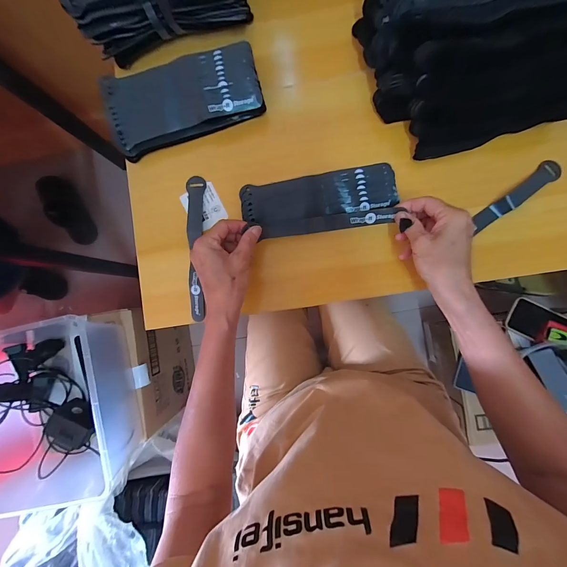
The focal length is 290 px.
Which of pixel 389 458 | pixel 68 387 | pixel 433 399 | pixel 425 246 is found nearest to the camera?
pixel 389 458

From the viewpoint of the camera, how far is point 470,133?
36.0cm

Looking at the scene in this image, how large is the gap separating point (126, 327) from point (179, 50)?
508 millimetres

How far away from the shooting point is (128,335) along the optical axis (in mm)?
627

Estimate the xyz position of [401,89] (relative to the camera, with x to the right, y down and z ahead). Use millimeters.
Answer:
(141, -231, 352)

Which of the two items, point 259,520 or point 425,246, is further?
point 425,246

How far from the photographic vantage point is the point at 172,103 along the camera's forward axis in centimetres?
38.3

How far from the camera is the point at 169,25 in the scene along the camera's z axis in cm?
37.6

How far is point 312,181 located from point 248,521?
1.194 ft

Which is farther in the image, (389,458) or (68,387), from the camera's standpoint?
(68,387)

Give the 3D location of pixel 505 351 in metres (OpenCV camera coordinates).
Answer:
(0.215, 0.066, 0.286)

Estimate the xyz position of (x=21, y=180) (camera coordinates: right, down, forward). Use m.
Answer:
(-0.990, -0.388, 1.115)

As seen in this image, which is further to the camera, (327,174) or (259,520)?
(327,174)

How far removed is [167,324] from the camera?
42.0cm

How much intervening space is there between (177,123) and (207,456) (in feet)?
1.323

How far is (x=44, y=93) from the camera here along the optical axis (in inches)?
24.80

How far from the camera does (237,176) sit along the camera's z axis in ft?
1.430

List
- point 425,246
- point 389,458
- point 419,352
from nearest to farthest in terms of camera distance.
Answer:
point 389,458
point 425,246
point 419,352

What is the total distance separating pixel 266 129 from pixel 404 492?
43.6 centimetres

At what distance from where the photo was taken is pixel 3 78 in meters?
0.562

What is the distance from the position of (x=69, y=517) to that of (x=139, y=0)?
0.939m

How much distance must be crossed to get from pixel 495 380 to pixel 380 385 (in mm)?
119

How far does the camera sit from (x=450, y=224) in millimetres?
297
